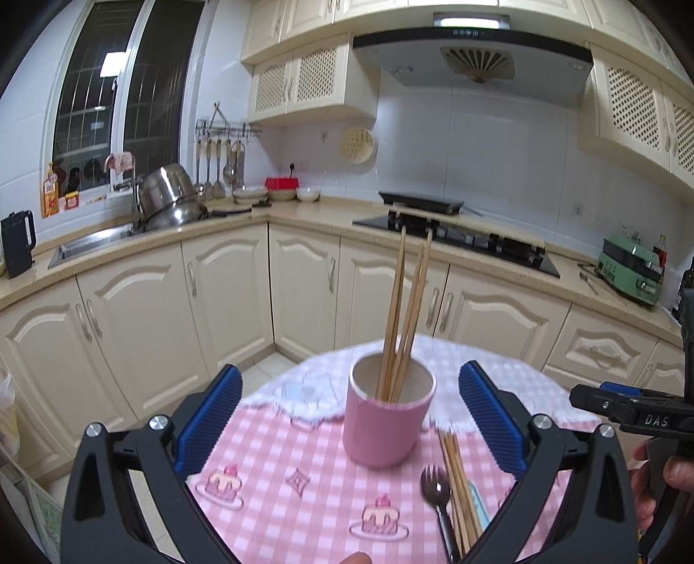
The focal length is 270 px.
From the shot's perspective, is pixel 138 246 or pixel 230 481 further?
pixel 138 246

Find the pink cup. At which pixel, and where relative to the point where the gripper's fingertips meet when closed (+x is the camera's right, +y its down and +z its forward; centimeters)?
(387, 414), offset (3.1, 6.7, 7.1)

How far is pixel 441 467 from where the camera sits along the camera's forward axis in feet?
0.79

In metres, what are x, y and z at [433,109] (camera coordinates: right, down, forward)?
(0.429, -0.928, 1.094)

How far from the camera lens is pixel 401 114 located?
1196 millimetres

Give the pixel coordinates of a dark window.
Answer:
(122, 96)

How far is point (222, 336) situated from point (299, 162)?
1246 mm

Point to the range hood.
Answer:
[473,57]

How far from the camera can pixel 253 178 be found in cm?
162.5

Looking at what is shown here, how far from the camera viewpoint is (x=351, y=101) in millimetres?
1065

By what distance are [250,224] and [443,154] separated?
98.9cm

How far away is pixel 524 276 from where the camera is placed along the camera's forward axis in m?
0.64

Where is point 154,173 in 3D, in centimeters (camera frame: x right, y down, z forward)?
(-87.1, -52.1, 86.7)

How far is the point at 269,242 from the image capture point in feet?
3.93

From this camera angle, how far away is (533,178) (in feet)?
3.12

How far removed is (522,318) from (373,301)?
0.53m

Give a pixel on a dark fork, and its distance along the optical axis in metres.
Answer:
[436,486], 0.211 metres

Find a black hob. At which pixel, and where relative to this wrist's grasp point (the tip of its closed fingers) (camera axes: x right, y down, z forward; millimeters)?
(460, 243), offset (368, -191, 698)

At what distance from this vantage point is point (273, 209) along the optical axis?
127.3 centimetres

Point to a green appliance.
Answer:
(633, 269)

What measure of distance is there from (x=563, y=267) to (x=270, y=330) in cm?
142.2

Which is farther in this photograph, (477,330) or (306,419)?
(477,330)

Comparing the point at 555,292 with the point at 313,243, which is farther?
the point at 313,243
